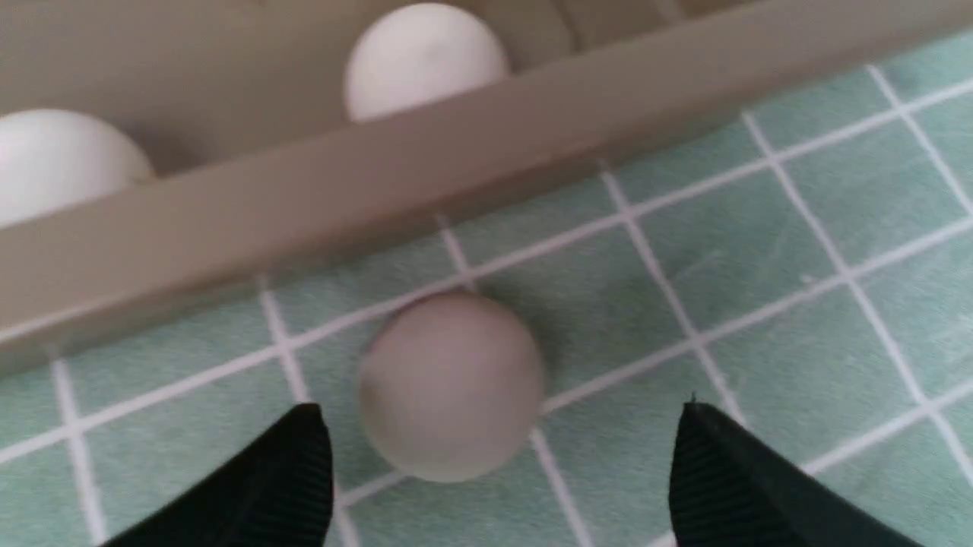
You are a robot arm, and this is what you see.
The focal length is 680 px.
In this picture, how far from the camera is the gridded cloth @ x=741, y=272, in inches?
7 in
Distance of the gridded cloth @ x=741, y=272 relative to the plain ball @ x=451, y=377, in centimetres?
9 cm
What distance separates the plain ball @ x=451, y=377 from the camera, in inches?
5 in
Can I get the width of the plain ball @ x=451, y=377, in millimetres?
37 mm
